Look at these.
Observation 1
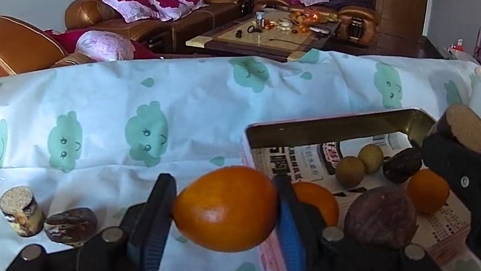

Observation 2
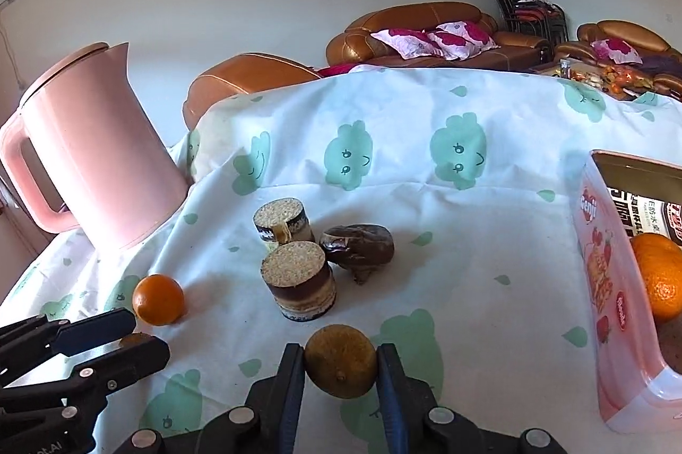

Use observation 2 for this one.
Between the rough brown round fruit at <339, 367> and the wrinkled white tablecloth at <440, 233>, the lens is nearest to the rough brown round fruit.
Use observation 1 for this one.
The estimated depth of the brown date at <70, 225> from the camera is 16 cm.
